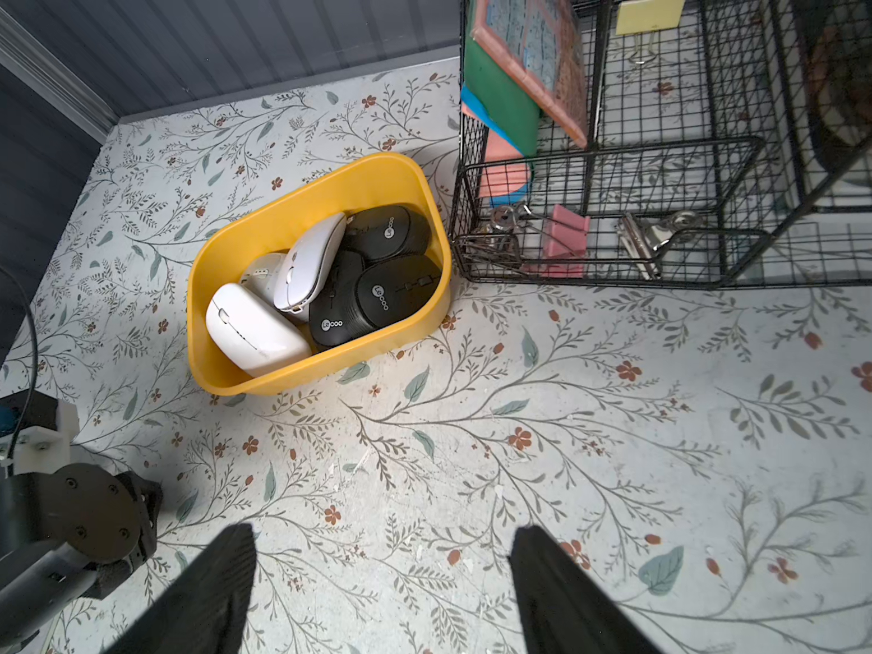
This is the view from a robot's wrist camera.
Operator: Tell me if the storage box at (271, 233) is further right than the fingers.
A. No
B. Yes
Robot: A.
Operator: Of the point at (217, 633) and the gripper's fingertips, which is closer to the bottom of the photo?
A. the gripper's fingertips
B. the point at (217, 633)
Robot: B.
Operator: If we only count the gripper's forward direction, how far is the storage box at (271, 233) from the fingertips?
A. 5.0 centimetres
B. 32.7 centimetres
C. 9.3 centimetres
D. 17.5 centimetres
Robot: B.
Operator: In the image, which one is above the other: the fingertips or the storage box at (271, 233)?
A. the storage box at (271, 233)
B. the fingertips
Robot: A.
